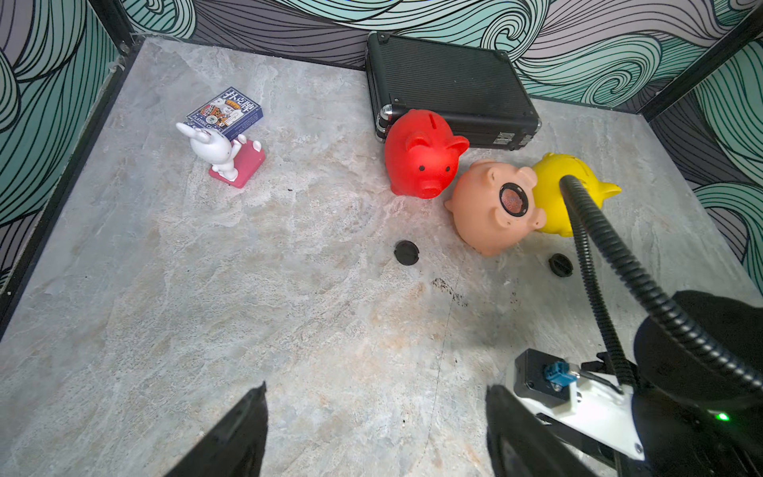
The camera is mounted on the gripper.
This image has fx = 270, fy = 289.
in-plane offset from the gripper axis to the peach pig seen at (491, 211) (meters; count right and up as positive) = (0.15, -0.03)
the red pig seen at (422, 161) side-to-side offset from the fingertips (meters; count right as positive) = 0.06
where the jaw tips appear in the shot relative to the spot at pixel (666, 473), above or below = above
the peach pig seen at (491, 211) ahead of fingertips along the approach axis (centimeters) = 26
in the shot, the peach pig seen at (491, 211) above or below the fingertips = above
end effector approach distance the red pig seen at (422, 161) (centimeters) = 30
